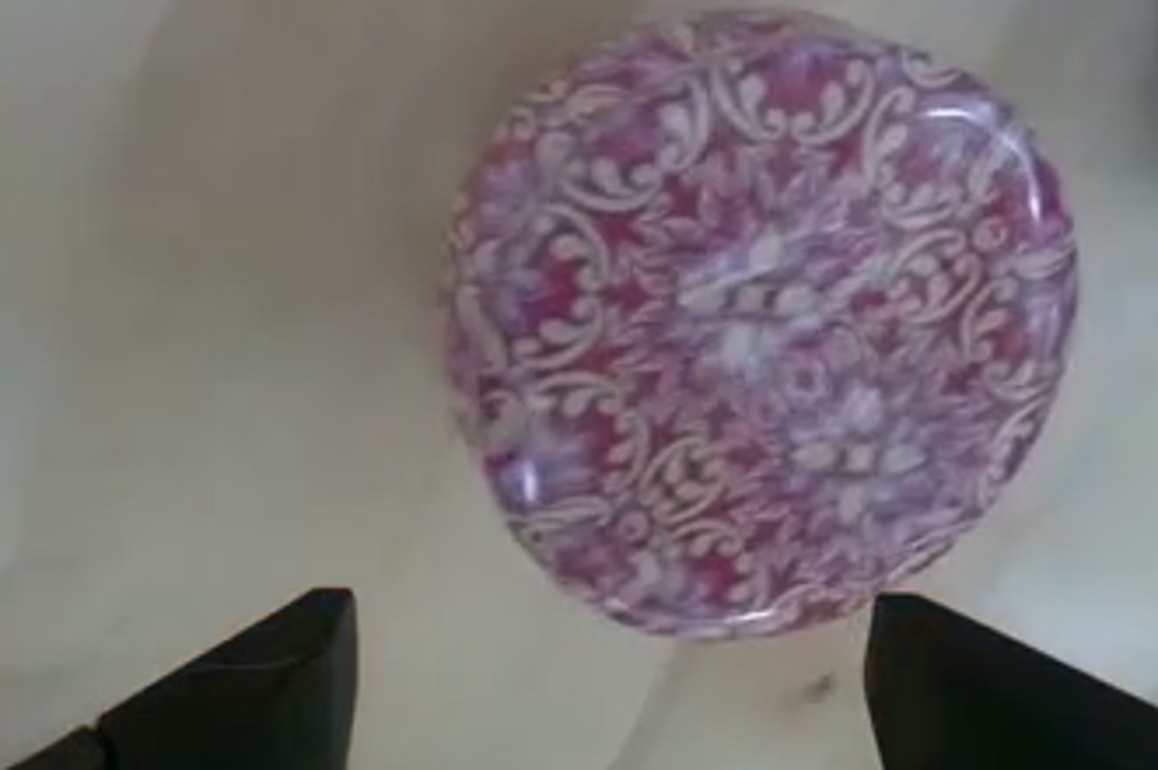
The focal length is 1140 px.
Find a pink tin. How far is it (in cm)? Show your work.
Position in the image: (764, 320)
Edges: (760, 12), (760, 635)
Apparent size = 635 - 12 = 623 px
Real size ~ 5.9 cm
Distance from the camera = focal length * real size / apparent size = 1140 * 5.9 / 623 = 10.8 cm
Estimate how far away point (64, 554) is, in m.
0.14
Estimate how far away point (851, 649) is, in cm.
17.6
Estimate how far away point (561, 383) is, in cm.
10.3
